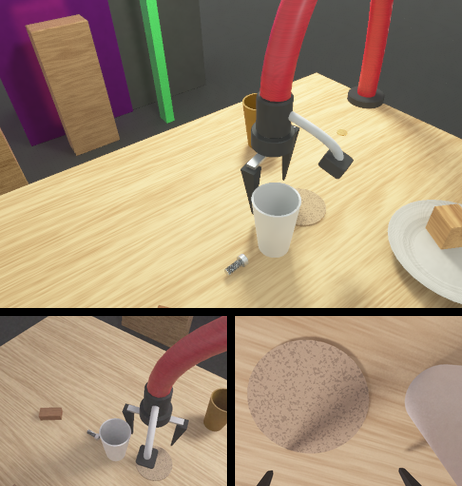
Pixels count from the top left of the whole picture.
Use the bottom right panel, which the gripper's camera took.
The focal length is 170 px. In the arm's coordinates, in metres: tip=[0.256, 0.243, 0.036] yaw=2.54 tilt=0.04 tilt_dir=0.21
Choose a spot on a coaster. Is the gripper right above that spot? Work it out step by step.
Coaster: pixel (308, 396)
Going straight down, the gripper lands at: (336, 456)
Offset right in the picture ≈ -0.022 m
Offset up in the picture ≈ 0.058 m
Picture right, in the arm's axes = (cos(yaw), sin(yaw)) = (cos(2.54), sin(2.54)) = (-0.824, 0.566)
Picture up, in the arm's axes = (-sin(yaw), cos(yaw)) = (-0.566, -0.824)
Move = offset right × picture right + offset up × picture up = -0.022 × (-0.824, 0.566) + 0.058 × (-0.566, -0.824) = (-0.015, -0.060) m
Goal = tip + move = (0.256, 0.243) + (-0.015, -0.060) = (0.241, 0.183) m
Distance to move = √((-0.015)² + (-0.060)²) = 0.062 m
Lined up (within 0.02 m)? 0.062 ≥ 0.02, so no
